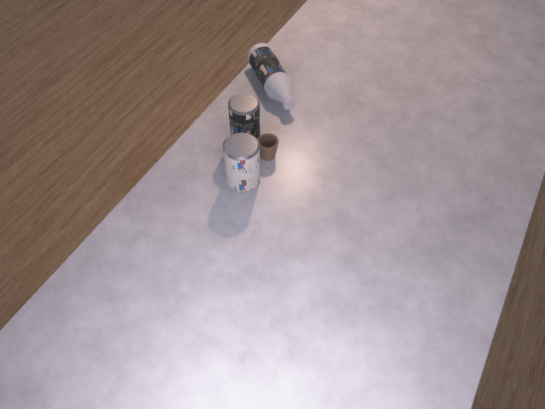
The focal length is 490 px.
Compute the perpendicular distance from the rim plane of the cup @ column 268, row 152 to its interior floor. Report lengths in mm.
44 millimetres
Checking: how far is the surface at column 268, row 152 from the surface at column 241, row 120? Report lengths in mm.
94 millimetres
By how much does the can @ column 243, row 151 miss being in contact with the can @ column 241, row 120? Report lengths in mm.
38 millimetres
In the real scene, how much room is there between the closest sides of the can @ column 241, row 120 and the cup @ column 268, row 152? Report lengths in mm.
7 millimetres
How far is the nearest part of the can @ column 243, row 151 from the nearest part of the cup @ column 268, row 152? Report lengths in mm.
27 millimetres
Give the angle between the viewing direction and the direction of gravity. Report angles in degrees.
36°
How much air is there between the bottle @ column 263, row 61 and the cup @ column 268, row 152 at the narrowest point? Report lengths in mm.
105 millimetres
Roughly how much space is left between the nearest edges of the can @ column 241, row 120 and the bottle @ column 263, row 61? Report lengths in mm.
88 millimetres
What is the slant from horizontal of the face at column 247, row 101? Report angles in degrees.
0°
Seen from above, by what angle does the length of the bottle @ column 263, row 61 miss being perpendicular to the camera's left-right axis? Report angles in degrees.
23°
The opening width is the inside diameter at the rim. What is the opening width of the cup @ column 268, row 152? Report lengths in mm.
37 millimetres
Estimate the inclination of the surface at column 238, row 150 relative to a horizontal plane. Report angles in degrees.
0°
